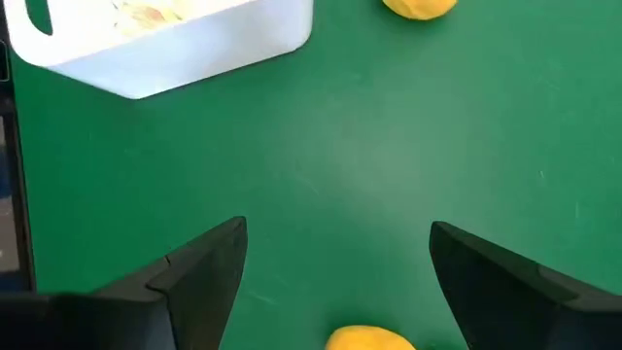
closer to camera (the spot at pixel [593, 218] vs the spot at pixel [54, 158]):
the spot at pixel [593, 218]
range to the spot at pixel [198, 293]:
7.0 cm
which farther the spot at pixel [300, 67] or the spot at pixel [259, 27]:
the spot at pixel [300, 67]
